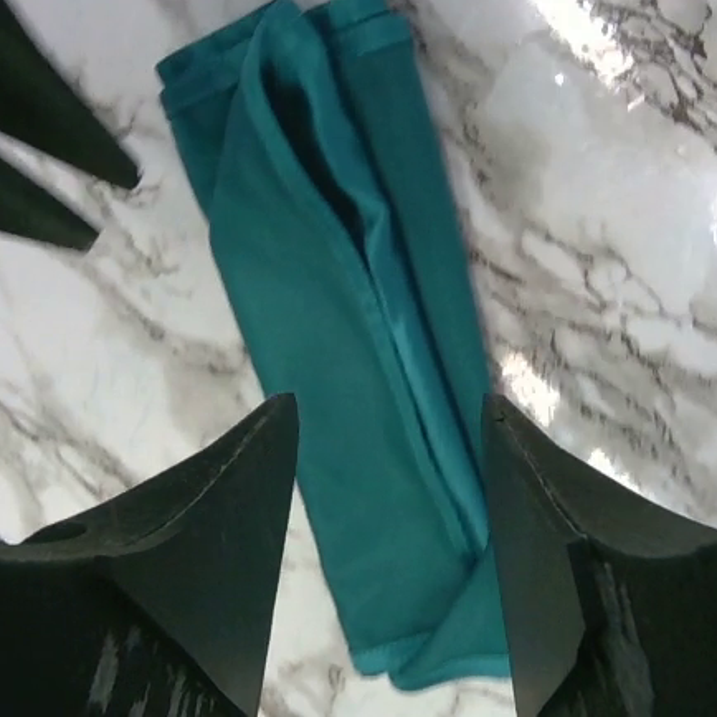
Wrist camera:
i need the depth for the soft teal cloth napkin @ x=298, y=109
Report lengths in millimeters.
196 millimeters

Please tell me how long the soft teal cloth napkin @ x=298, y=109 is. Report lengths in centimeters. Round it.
24 centimeters

